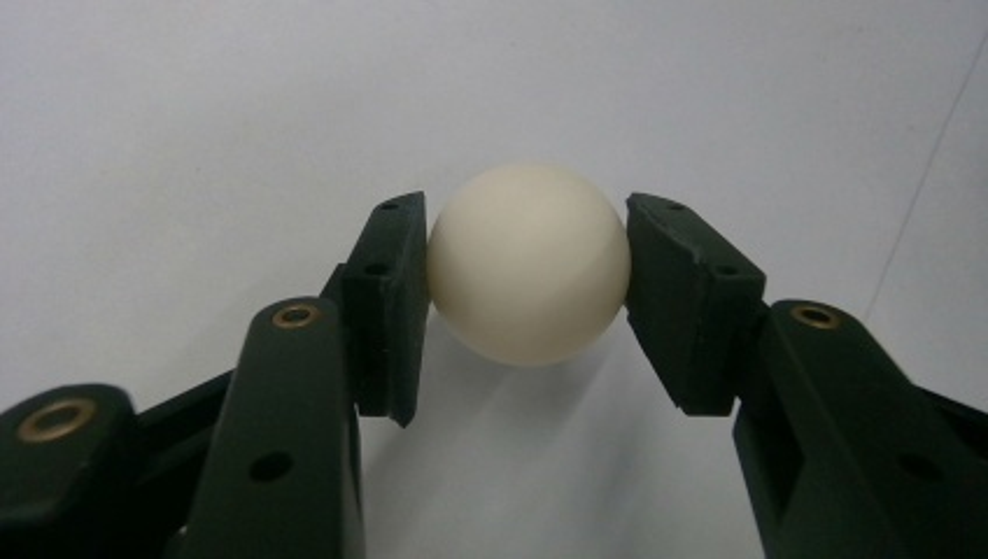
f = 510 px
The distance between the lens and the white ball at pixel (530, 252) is 8.8cm.
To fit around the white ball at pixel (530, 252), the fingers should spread 4.0cm.
